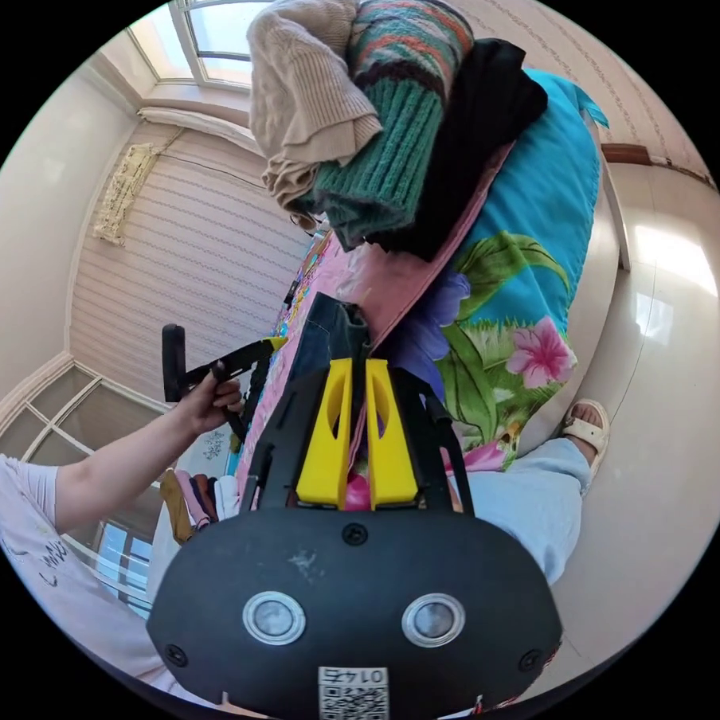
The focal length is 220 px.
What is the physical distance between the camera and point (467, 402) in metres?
0.169

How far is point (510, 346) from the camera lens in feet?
0.480

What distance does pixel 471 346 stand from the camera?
0.526 feet

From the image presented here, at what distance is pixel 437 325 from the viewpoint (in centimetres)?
17.5

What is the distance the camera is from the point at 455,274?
16.5 centimetres

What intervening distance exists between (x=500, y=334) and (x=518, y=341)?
1.5 cm

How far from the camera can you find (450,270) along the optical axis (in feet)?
0.547

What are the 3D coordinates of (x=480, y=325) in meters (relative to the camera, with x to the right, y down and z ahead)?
(0.091, -0.026, 0.154)

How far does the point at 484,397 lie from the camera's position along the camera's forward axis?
0.540 feet

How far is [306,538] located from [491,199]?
0.765 feet

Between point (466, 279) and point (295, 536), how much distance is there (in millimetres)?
186

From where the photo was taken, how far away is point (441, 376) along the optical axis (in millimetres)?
174

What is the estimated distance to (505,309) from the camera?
0.142 meters

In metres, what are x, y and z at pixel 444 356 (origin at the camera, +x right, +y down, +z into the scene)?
(0.068, -0.003, 0.172)

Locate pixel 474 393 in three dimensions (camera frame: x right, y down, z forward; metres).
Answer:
(0.092, 0.027, 0.166)
